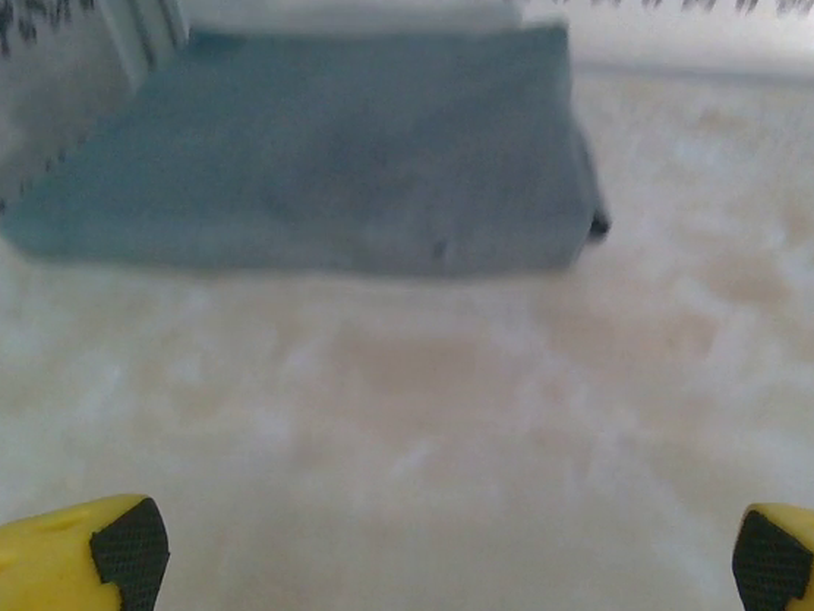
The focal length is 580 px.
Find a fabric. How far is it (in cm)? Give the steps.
Position in the image: (396, 154)
Edge pixels: (72, 158), (586, 149)
Span in pixels = √((586 - 72)² + (158 - 149)²) = 514 px
Physical span ≈ 22.5 cm
Distance from the camera = focal length · physical span / span in pixels = 580 · 22.5 / 514 = 25.4 cm
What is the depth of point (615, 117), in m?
0.346
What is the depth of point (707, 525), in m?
0.169
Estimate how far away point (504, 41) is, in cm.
32.8
